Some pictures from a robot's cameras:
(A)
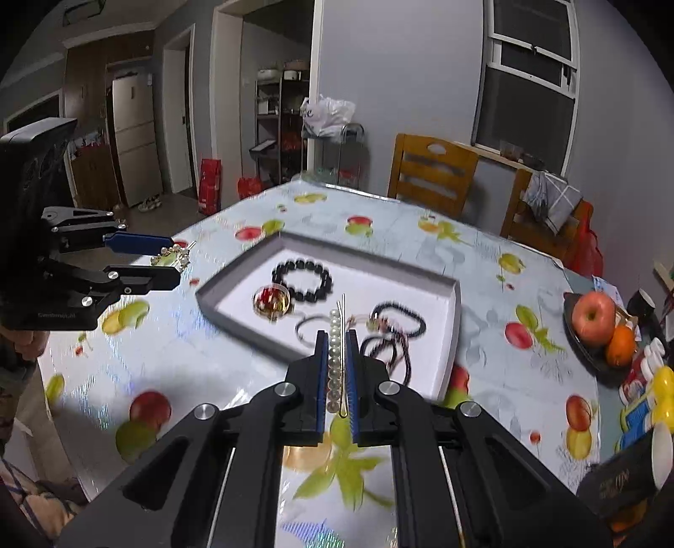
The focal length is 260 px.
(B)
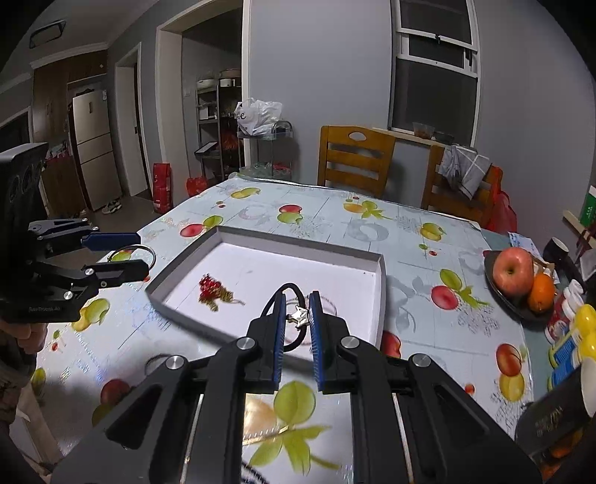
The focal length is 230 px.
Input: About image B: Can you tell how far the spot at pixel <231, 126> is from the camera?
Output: Approximately 235.9 centimeters.
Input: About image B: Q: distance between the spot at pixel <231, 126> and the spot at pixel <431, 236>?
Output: My estimate is 257.1 centimeters.
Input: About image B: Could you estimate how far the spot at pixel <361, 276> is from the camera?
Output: The depth is 34.2 centimeters.
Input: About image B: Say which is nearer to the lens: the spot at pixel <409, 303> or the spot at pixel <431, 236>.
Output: the spot at pixel <409, 303>
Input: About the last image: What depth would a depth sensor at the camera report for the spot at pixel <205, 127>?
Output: Maybe 232.4 centimeters.
